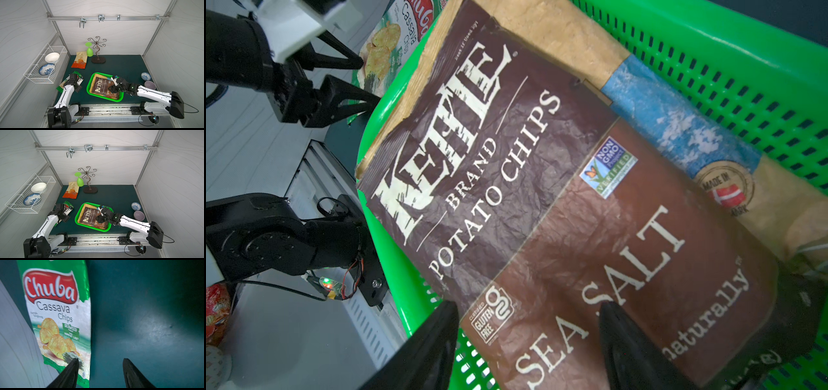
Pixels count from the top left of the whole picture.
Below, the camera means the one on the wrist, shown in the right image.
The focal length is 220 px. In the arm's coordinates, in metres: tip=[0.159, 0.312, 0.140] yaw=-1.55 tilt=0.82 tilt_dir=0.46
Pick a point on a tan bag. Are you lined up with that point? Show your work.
Tan bag: pixel (552, 30)
Where the gripper would land if it went straight down: (548, 300)
Error right in the image: about 0.011 m
Error up in the image: about 0.157 m
Image right, in the arm's axes = (cos(yaw), sin(yaw)) = (cos(-1.55), sin(-1.55)) = (0.021, -1.000)
Image up, in the arm's axes = (-sin(yaw), cos(yaw)) = (1.000, 0.021)
Move = error right * image right + error up * image up = 0.011 * (0.021, -1.000) + 0.157 * (1.000, 0.021) = (0.157, -0.008) m
Goal = tip + move = (0.159, 0.312) + (0.157, -0.008) = (0.316, 0.304) m
Length of the move = sqrt(0.157^2 + (-0.008)^2) = 0.157 m
Lined up (within 0.02 m)? 0.157 >= 0.02, so no
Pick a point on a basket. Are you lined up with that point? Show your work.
Basket: pixel (744, 67)
Where the gripper would land if it went straight down: (548, 300)
Error right in the image: about 0.107 m
Error up in the image: about 0.112 m
Image right, in the arm's axes = (cos(yaw), sin(yaw)) = (cos(-1.55), sin(-1.55)) = (0.021, -1.000)
Image up, in the arm's axes = (-sin(yaw), cos(yaw)) = (1.000, 0.021)
Move = error right * image right + error up * image up = 0.107 * (0.021, -1.000) + 0.112 * (1.000, 0.021) = (0.114, -0.105) m
Goal = tip + move = (0.159, 0.312) + (0.114, -0.105) = (0.273, 0.207) m
Length of the move = sqrt(0.114^2 + (-0.105)^2) = 0.155 m
Lined up (within 0.02 m)? 0.155 >= 0.02, so no
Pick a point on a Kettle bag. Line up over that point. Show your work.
Kettle bag: pixel (492, 202)
Where the gripper would land if it went straight down: (548, 300)
Error right in the image: about -0.032 m
Error up in the image: about 0.053 m
Image right, in the arm's axes = (cos(yaw), sin(yaw)) = (cos(-1.55), sin(-1.55)) = (0.021, -1.000)
Image up, in the arm's axes = (-sin(yaw), cos(yaw)) = (1.000, 0.021)
Move = error right * image right + error up * image up = -0.032 * (0.021, -1.000) + 0.053 * (1.000, 0.021) = (0.052, 0.033) m
Goal = tip + move = (0.159, 0.312) + (0.052, 0.033) = (0.211, 0.345) m
Length of the move = sqrt(0.052^2 + 0.033^2) = 0.062 m
Lined up before the move (within 0.02 m)? 0.062 >= 0.02, so no
